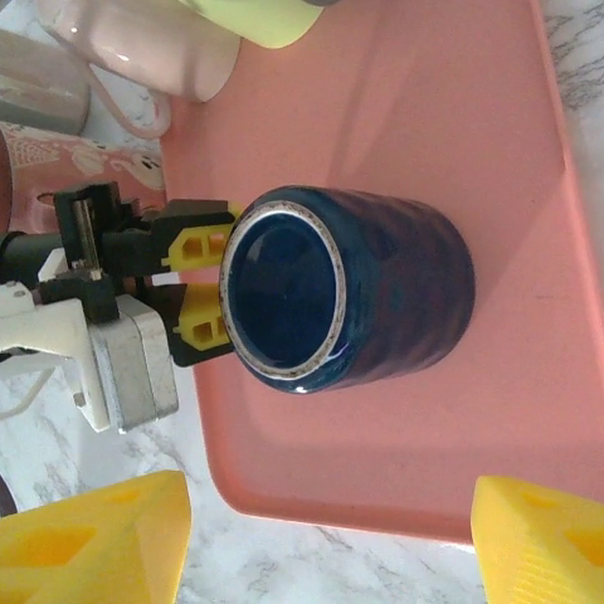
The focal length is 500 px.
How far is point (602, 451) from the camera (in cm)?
19.9
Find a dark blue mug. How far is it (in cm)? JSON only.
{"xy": [346, 286], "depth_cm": 17.2}
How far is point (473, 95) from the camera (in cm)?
22.6
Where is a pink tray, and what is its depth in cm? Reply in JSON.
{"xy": [427, 101], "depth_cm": 24.1}
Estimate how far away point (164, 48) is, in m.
0.296
